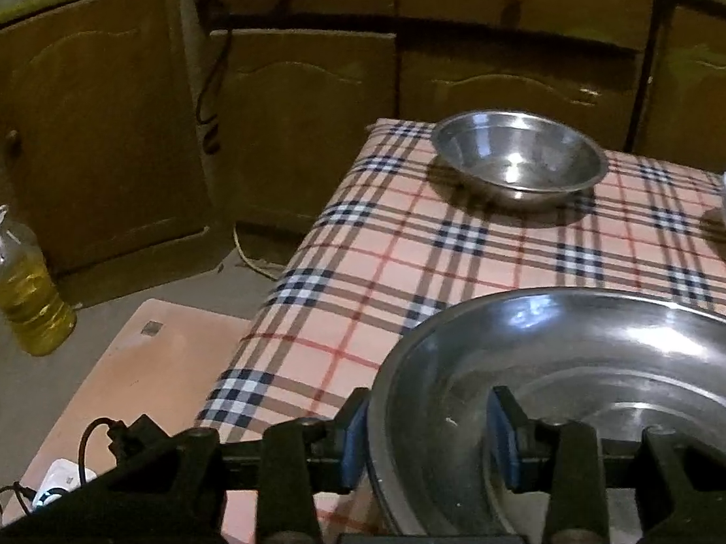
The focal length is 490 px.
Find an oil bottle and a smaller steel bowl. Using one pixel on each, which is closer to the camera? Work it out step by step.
Oil bottle: at (28, 287), depth ≈ 74.8 cm
Smaller steel bowl: at (519, 158), depth ≈ 49.4 cm
Comparison: 49.4 < 74.8
Closer to the camera: smaller steel bowl
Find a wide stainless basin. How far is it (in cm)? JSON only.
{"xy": [600, 396], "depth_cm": 19.1}
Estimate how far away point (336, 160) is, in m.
0.854
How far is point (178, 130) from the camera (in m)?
0.825
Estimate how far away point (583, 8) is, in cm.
58.5
